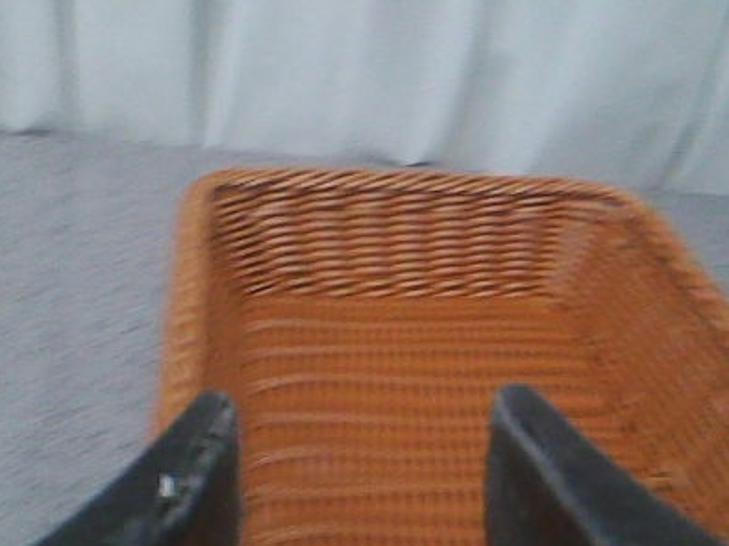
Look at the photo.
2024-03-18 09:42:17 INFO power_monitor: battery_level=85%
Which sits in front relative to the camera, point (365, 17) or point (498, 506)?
point (498, 506)

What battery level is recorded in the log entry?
The recorded battery level is 85%.

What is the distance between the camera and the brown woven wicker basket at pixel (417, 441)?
approximately 38.6 cm

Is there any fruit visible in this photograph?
No, there is none.

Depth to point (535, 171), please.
approximately 64.4 cm

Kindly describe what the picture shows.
The picture shows an empty orange-brown woven basket resting on a grey surface before a pale draped fabric, with two dark gripper fingers in the foreground.

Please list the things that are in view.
In view are an orange-brown woven basket, two dark gripper fingers, a grey surface and a pale hanging fabric.

